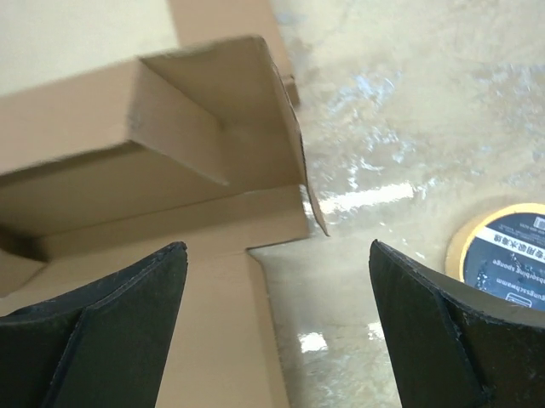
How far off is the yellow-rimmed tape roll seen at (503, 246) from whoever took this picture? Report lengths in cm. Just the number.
26
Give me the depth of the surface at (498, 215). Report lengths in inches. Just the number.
10
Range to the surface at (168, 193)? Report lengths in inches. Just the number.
12
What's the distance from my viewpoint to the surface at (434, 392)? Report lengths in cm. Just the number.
9
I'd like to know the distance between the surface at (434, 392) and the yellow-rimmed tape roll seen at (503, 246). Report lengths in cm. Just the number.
22
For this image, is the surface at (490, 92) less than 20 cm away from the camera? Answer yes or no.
no
